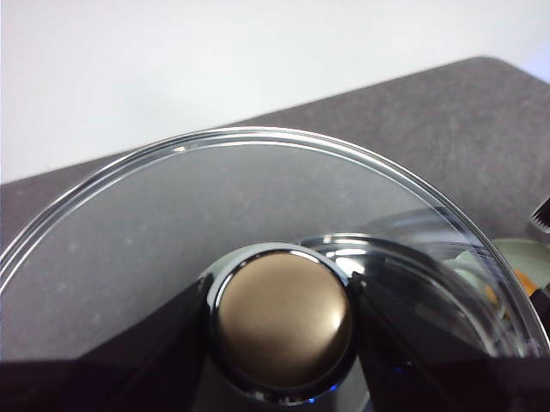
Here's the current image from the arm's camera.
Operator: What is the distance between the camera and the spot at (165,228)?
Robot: Around 517 millimeters.
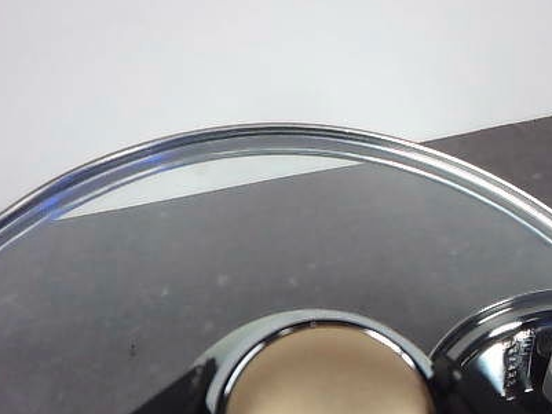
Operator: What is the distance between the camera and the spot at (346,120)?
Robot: Around 843 millimeters.
